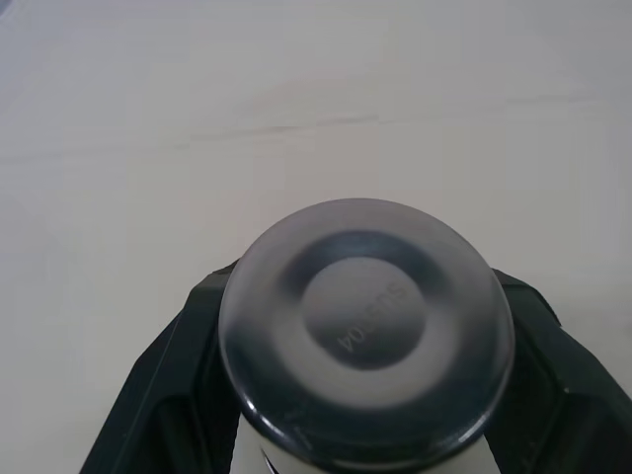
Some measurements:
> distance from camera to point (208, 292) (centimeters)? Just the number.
7.5
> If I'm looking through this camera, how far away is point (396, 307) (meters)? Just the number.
0.065
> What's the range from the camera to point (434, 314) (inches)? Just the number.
2.5
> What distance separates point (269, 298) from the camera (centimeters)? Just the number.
6.5
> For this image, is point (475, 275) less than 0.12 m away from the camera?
Yep
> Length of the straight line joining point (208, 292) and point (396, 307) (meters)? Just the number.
0.035
